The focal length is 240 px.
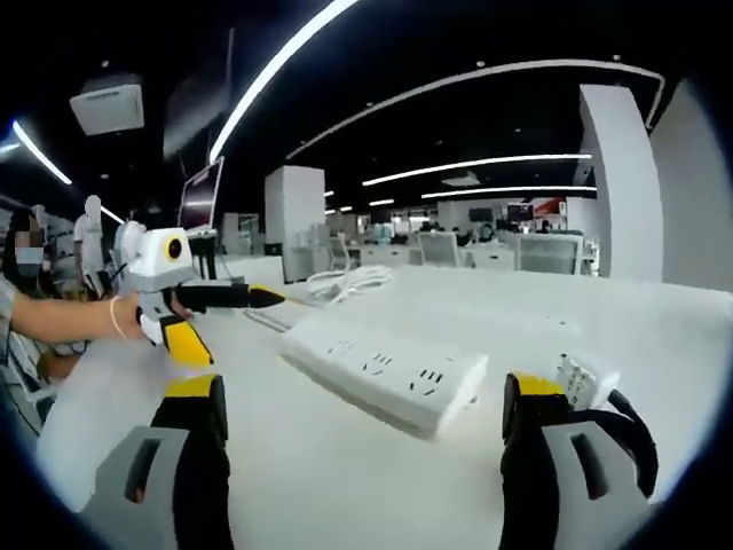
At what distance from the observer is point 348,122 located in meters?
3.01

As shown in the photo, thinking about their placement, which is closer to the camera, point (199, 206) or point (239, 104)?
point (199, 206)

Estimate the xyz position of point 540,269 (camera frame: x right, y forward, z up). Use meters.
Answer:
(1.034, 1.164, 0.027)

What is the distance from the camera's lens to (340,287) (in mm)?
528

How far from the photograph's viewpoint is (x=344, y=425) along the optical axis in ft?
0.51

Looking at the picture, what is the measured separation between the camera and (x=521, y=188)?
401.6 centimetres

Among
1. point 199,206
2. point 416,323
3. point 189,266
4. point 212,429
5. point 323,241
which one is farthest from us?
point 323,241

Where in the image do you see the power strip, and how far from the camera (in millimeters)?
(384, 372), 180 millimeters

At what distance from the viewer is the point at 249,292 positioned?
0.27m

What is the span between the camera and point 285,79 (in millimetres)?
2017

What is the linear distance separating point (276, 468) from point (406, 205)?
5141 mm

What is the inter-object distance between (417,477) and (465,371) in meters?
0.08

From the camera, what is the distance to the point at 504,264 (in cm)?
184.4

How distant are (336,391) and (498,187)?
5.30 meters

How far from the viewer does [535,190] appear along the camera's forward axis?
3876 mm

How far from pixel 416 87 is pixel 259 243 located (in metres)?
4.43

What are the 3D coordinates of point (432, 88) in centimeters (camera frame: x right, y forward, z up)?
(78.9, 214.5, 216.9)

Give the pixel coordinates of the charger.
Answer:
(578, 380)

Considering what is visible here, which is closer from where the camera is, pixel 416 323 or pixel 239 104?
pixel 416 323
